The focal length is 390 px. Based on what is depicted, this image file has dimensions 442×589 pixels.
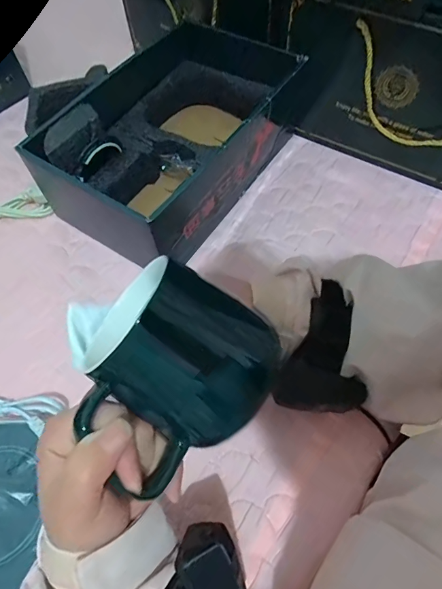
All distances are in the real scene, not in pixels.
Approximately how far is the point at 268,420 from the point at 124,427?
0.586 ft

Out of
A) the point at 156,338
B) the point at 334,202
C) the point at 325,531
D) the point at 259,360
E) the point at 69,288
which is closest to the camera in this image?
the point at 156,338

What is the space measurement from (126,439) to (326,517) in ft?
0.666

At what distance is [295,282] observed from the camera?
289mm

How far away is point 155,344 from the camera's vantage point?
0.666 ft

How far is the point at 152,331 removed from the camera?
202 mm

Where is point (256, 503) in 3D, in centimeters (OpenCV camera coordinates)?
(2.8, 16.7, 30.8)

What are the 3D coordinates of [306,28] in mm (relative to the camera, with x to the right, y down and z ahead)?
(87, -272, 395)

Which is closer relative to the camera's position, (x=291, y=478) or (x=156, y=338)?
(x=156, y=338)

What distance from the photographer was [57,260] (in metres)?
0.426

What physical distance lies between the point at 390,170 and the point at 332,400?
0.314 metres

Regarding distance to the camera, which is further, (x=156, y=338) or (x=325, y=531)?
(x=325, y=531)

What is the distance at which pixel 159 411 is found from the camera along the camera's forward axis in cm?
20.4

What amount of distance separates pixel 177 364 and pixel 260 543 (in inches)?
7.25

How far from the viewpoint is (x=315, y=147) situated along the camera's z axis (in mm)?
497

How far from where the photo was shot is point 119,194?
0.424 metres

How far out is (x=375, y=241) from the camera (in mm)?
426

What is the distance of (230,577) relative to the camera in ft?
0.713

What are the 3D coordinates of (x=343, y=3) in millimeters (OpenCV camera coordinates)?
(111, -265, 352)

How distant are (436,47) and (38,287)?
44.7cm

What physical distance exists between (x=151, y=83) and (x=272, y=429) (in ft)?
1.360

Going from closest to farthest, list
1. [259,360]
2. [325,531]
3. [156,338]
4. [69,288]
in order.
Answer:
1. [156,338]
2. [259,360]
3. [325,531]
4. [69,288]

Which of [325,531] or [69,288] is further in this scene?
[69,288]
